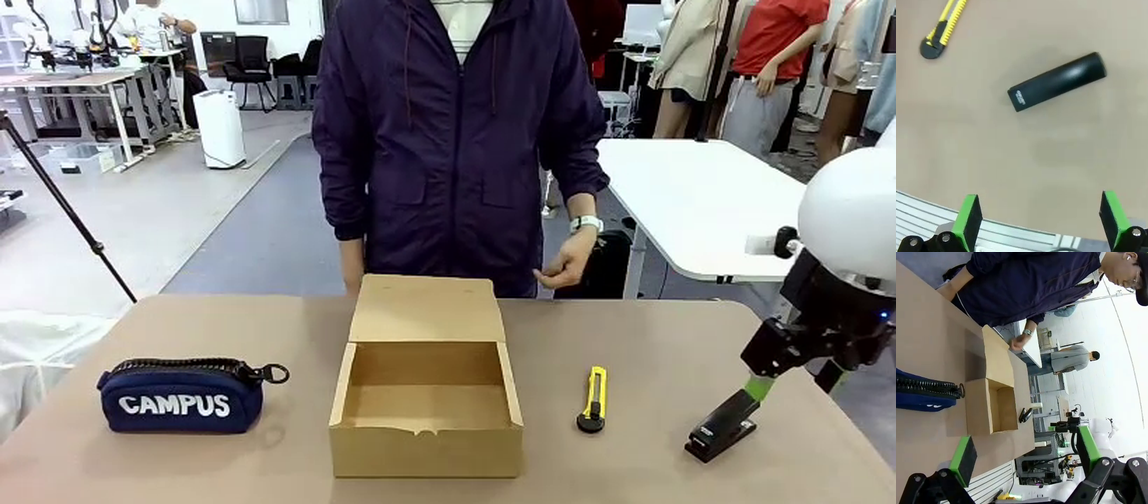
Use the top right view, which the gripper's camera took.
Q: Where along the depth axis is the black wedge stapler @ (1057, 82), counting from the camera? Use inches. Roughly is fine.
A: Roughly 9 inches.
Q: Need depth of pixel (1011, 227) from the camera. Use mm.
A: It's about 487 millimeters away.
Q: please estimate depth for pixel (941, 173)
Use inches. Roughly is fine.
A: Close to 13 inches.
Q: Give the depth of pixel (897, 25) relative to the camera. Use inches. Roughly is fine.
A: I'd say 12 inches.
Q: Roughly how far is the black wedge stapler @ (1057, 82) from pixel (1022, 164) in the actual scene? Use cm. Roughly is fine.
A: Close to 13 centimeters.
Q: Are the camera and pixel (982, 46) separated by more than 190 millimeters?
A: Yes
